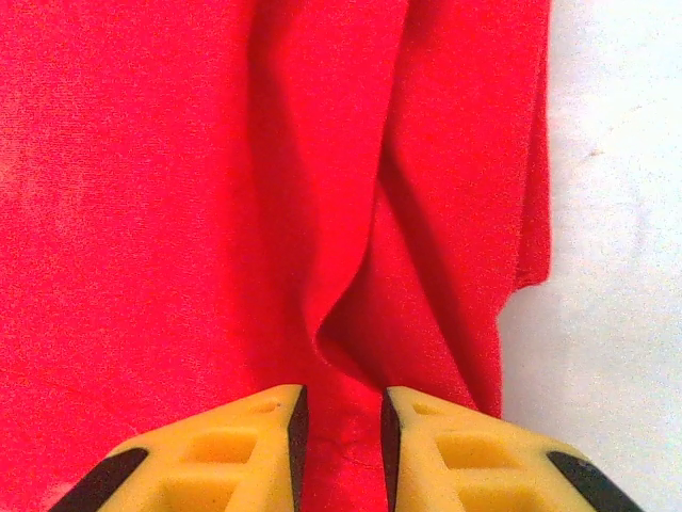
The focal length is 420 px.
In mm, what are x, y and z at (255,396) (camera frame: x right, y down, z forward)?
(-17, 28, 83)

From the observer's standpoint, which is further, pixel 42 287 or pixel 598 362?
pixel 42 287

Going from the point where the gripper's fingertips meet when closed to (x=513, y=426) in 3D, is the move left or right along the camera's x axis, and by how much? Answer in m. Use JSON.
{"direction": "right", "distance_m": 0.029}

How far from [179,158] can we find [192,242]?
0.02 metres

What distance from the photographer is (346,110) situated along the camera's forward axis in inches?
3.85

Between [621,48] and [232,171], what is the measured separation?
9.5cm

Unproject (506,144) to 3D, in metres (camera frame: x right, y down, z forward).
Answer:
(0.037, -0.025, 0.093)

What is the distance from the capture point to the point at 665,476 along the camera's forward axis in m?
0.10

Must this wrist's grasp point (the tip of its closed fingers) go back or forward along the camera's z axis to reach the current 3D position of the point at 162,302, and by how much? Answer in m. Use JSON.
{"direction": "forward", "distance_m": 0.022}

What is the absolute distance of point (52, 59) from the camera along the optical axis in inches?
4.38

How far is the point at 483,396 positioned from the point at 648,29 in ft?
0.30

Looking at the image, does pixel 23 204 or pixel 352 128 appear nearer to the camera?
pixel 352 128

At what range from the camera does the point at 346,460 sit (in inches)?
4.49

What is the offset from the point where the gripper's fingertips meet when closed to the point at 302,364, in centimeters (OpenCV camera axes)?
(-1.1, -0.5, 1.7)

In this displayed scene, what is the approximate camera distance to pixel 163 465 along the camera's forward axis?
0.06m

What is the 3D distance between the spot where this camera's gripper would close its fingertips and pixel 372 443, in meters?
0.02

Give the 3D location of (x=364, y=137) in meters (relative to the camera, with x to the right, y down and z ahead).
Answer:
(0.006, -0.028, 0.097)

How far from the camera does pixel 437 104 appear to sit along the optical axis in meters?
0.10

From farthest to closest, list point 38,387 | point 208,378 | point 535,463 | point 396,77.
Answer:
point 38,387
point 208,378
point 396,77
point 535,463

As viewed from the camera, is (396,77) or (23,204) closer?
(396,77)

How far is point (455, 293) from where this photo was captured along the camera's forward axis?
98 mm

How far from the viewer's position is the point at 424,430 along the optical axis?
0.07 metres

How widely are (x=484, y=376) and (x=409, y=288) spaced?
28 mm

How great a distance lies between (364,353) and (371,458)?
0.03 metres

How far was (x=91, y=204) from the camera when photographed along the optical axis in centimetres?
11.6

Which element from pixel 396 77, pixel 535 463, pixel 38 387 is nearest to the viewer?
pixel 535 463

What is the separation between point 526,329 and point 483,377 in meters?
0.02
